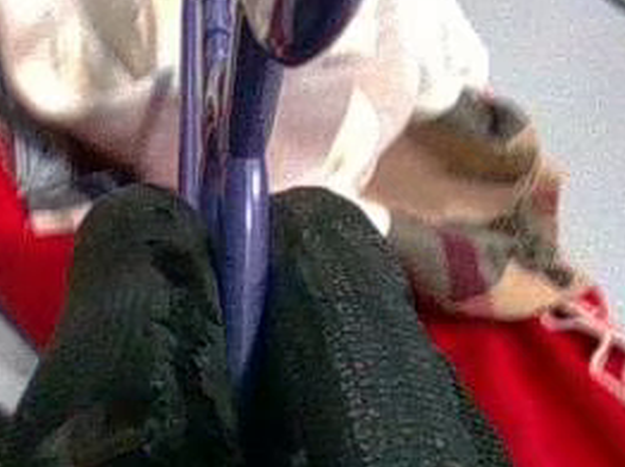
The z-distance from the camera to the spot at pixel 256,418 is 7.3 cm.
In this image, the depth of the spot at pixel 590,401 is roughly 35.3 cm.
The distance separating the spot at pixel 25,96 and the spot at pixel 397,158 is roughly 15.4 cm.
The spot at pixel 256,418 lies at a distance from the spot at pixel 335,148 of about 24.9 cm.
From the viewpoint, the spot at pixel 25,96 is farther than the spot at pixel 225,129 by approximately 18.2 cm.
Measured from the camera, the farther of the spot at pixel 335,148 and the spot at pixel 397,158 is the spot at pixel 397,158.
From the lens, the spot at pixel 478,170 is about 38.6 cm away.
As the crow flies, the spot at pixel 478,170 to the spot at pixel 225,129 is 31.3 cm.
